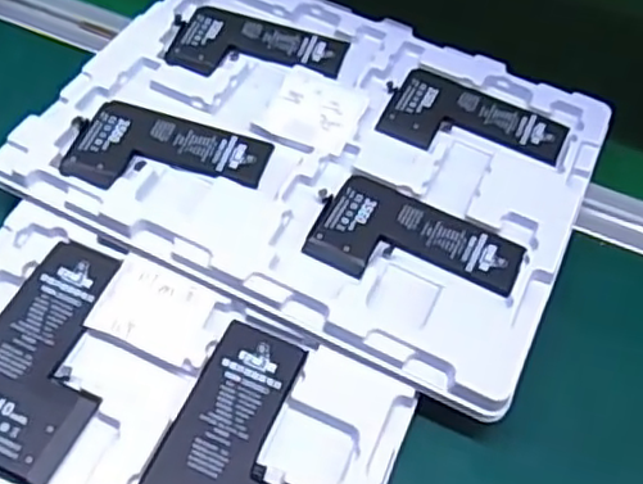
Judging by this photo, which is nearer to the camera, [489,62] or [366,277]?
[366,277]

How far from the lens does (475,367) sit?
362 mm

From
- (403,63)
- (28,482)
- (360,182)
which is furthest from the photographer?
(403,63)

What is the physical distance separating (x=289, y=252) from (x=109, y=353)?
0.315 feet

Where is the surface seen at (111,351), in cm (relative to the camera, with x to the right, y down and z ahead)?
(-9.6, 5.0, 36.6)

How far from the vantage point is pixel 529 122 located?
0.46 metres

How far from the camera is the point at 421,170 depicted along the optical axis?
43.1 centimetres

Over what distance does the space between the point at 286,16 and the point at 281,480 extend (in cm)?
29.0

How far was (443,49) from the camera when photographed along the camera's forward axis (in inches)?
19.23

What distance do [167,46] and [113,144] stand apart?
8.1 centimetres

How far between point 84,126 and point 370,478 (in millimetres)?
232

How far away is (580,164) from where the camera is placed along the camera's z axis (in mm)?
449

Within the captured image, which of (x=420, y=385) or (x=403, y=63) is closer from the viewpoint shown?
(x=420, y=385)

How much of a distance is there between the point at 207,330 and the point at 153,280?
3.8 centimetres

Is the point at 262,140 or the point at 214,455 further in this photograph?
the point at 262,140

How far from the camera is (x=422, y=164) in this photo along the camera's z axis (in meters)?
0.43

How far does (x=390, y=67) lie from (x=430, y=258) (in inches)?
5.45

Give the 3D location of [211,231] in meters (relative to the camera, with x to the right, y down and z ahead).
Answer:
(-0.054, -0.005, 0.390)

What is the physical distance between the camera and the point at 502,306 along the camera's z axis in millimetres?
385

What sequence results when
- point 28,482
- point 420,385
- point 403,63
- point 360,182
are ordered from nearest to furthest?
point 28,482 → point 420,385 → point 360,182 → point 403,63

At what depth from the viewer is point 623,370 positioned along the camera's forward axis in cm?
41.6

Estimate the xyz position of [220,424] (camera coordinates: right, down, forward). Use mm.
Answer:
(-44, 79, 353)

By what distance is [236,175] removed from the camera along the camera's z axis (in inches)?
16.36
